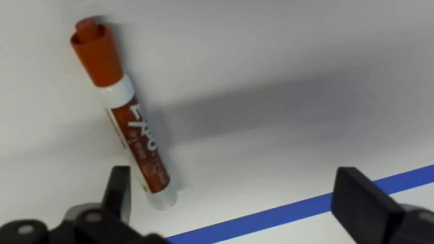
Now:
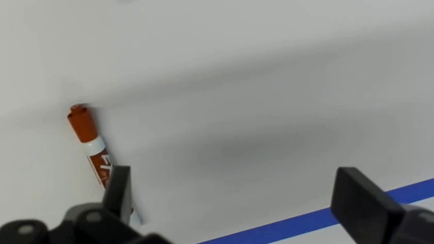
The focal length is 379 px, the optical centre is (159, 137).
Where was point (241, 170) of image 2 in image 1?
[233, 150]
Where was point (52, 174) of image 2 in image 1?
out of view
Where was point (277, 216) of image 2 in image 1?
[275, 200]
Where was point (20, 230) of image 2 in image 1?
on the gripper
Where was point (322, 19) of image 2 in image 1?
out of view
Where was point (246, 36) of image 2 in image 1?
out of view
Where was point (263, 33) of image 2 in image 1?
out of view
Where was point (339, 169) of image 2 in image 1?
on the gripper
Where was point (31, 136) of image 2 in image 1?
out of view
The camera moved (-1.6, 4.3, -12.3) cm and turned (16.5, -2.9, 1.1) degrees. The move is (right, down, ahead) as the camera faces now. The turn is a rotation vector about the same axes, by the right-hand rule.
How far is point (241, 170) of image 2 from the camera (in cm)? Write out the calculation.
Match in image 1: (233, 150)
Lens distortion: small
With the camera's turn undone = (233, 150) rotated by (-16.5, 2.9, -1.1) degrees = (259, 263)
Shift in y = 263 − 170 = 93 px
Pixels from centre = 263 − 137 = 126 px
Depth = (focal length × move down − pixels from centre × move ahead) ÷ shift = (379 × 4.3 − 126 × (-12.3)) ÷ 93 = (1629.7 − (-1549.8)) ÷ 93 = 3179.5 ÷ 93 = 34.2 cm
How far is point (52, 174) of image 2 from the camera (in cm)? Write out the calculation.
Match in image 1: out of view, so can't triangulate
Depth ≈ 31.4 cm
